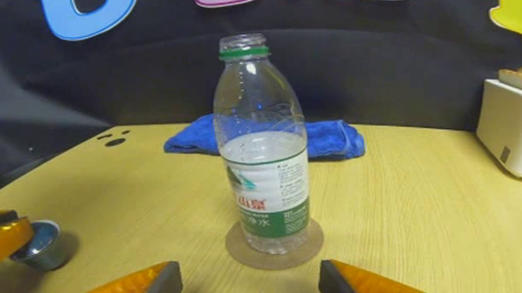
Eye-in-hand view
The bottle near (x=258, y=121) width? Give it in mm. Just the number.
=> 60
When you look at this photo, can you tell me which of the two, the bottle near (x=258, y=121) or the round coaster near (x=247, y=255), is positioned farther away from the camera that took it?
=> round coaster
